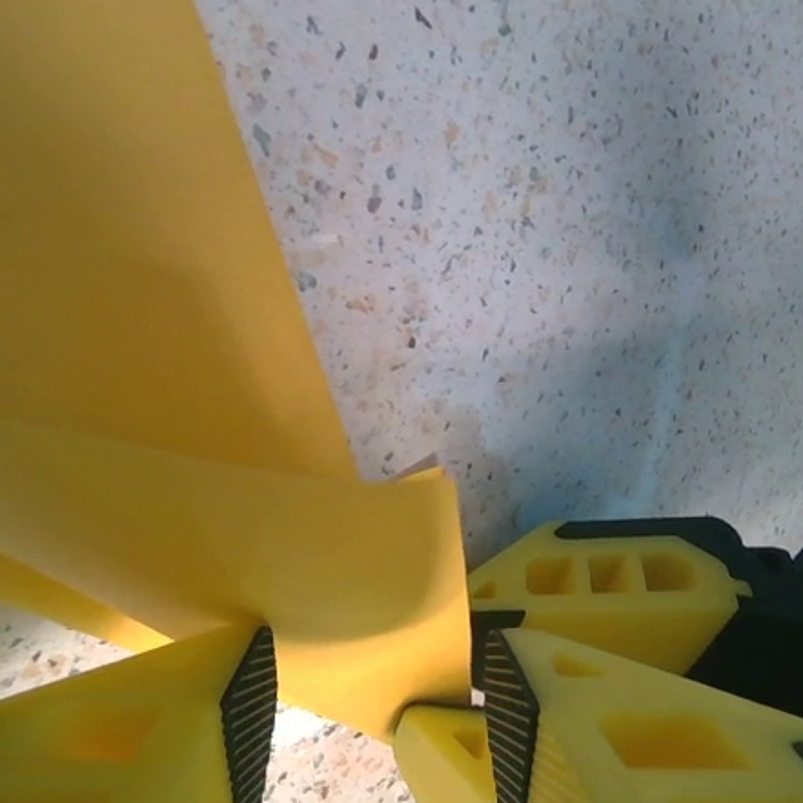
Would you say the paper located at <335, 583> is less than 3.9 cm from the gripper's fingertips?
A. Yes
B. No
A
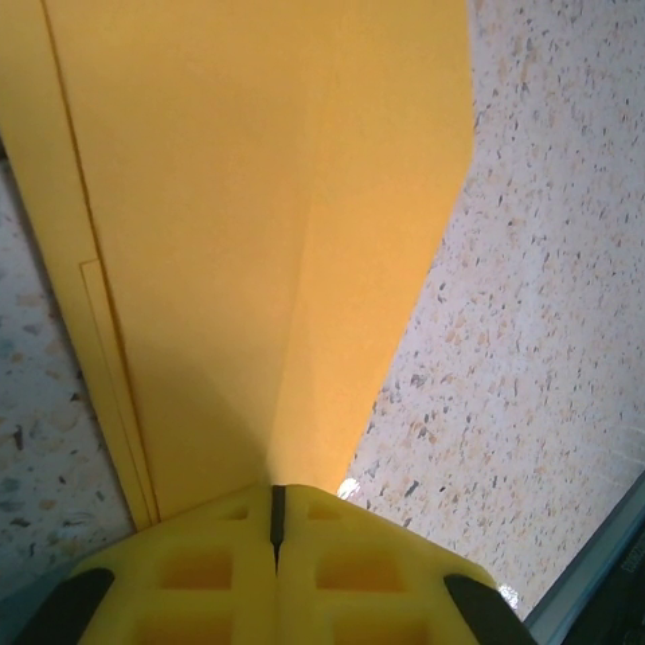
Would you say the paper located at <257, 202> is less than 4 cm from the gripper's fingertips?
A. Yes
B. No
B
